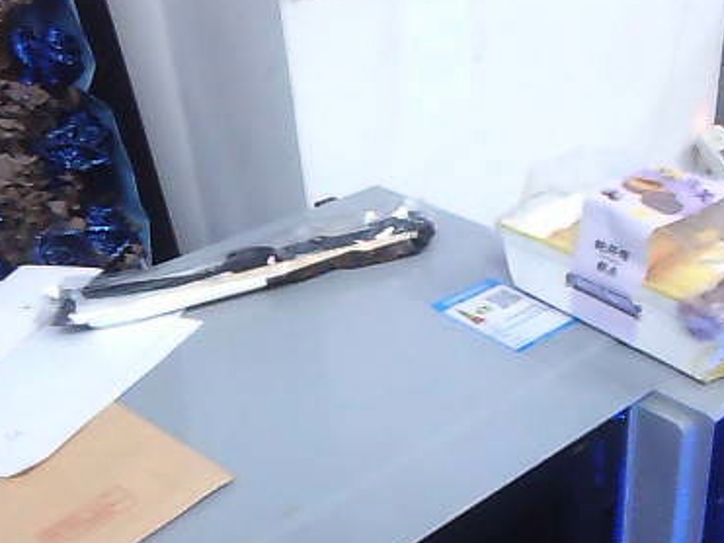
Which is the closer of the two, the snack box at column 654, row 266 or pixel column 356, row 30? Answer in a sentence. The nearer one is the snack box at column 654, row 266.
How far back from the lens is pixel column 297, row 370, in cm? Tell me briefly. Roughly 41.7 cm.
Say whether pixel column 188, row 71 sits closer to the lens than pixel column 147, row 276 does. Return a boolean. False
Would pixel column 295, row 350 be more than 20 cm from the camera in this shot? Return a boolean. True
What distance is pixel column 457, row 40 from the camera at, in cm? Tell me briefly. That's 78.3 cm.
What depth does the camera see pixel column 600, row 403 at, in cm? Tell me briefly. 37.4 cm from the camera.
